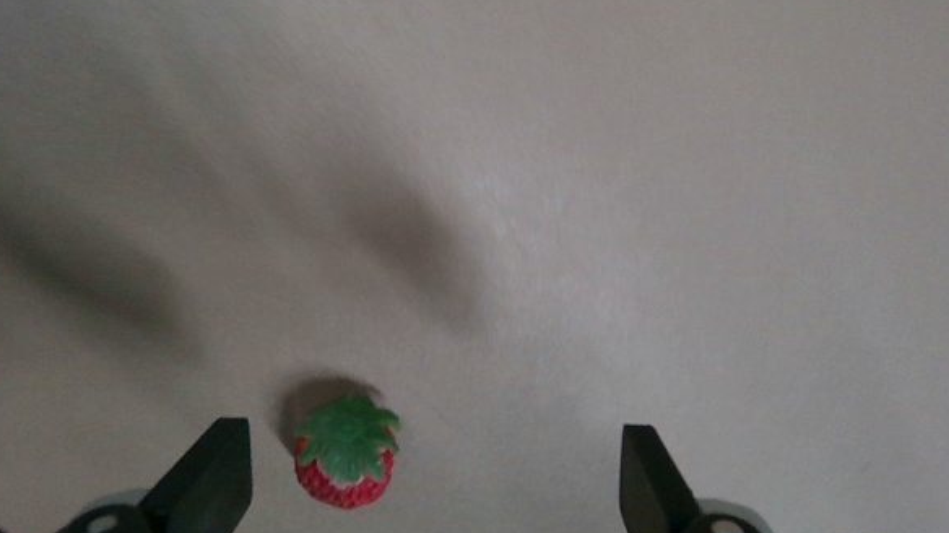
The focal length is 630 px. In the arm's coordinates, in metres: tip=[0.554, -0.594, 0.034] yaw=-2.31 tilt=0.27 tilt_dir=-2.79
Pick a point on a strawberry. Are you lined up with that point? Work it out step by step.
Strawberry: at (346, 449)
Where the gripper would land: (414, 390)
Offset right in the image ~ -0.023 m
Offset up in the image ~ -0.007 m
Image right, in the arm's axes = (cos(yaw), sin(yaw)) = (cos(-2.31), sin(-2.31)) = (-0.674, -0.739)
Image up, in the arm's axes = (-sin(yaw), cos(yaw)) = (0.739, -0.674)
Move = offset right * image right + offset up * image up = -0.023 * (-0.674, -0.739) + (-0.007) * (0.739, -0.674) = (0.010, 0.022) m
Target = tip + move = (0.554, -0.594) + (0.010, 0.022) = (0.564, -0.572) m
Length of the move = sqrt(0.010**2 + 0.022**2) = 0.024 m
Lined up (within 0.02 m)? 0.024 >= 0.02, so no
